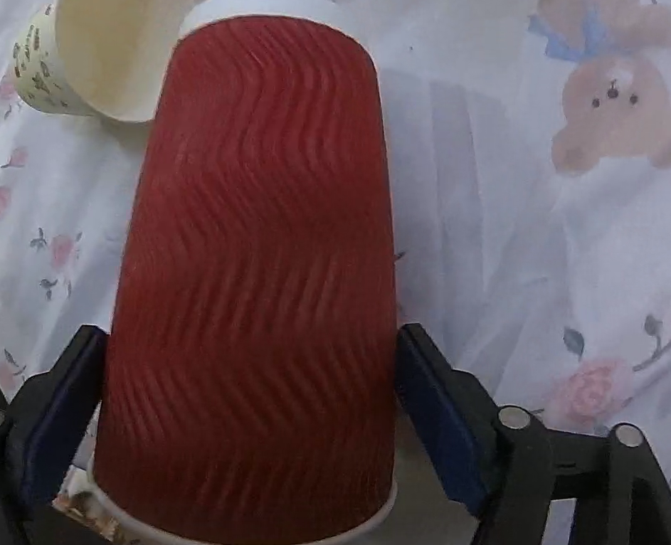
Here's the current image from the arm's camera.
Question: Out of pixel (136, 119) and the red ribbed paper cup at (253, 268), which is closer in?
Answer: That would be the red ribbed paper cup at (253, 268).

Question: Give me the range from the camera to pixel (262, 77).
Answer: Approximately 0.090m.

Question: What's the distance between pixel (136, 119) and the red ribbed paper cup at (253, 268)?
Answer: I'd say 0.100m.

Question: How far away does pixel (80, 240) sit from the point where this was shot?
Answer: I'd estimate 0.190m.

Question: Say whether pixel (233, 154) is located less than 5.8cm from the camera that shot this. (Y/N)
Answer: N.

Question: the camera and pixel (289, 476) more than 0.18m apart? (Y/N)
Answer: N.

